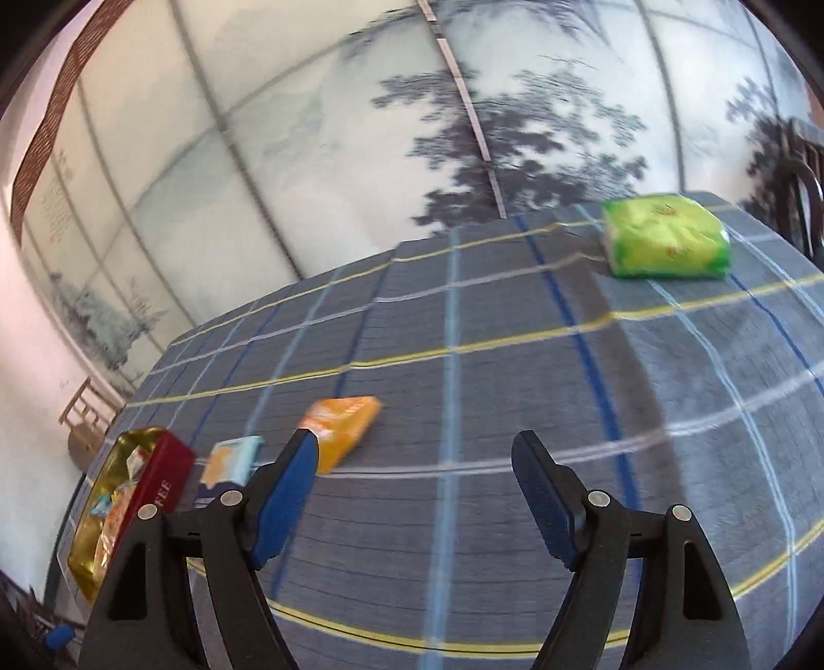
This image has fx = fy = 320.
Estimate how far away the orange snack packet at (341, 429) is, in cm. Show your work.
Real span: about 4.2 cm
Opposite edges: (315, 403), (356, 444)
Span in pixels = sqrt((356 - 315)^2 + (444 - 403)^2) = 58 px
Depth = focal length * real span / span in pixels = 320 * 4.2 / 58 = 23.2 cm
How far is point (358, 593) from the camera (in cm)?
13.8
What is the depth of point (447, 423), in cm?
21.3
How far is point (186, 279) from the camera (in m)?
0.774
